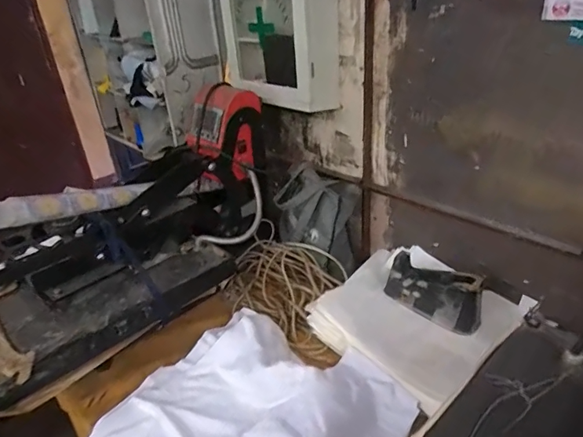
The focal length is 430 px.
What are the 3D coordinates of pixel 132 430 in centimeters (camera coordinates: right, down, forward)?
(-28.4, 38.0, 76.8)

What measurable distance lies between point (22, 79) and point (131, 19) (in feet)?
3.526

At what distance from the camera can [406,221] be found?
110.1 cm

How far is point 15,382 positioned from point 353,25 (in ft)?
3.182

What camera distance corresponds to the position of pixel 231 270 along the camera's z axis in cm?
98.4

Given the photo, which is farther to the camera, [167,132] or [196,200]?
[167,132]

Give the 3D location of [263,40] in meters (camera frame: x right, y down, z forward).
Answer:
(-0.067, -0.436, 1.050)

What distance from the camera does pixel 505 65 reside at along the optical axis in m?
0.797

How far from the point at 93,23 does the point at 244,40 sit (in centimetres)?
56.7

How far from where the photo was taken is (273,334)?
37.02 inches

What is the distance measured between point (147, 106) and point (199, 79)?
0.169 meters

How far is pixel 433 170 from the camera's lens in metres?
0.996

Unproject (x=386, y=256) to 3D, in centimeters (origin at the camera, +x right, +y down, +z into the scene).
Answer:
(25.0, 10.0, 112.8)

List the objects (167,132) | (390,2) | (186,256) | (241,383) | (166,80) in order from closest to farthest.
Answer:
(241,383) < (390,2) < (186,256) < (166,80) < (167,132)

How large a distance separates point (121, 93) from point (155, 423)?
3.322ft

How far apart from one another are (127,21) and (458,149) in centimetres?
96.8

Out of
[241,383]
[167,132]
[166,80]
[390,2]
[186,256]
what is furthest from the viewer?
[167,132]

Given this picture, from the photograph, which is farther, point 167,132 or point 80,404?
point 167,132

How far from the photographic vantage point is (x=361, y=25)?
0.968 metres

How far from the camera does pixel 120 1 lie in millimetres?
1171

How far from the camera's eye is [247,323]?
0.925m

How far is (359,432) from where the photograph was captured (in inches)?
28.68

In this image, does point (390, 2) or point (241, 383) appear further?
point (390, 2)
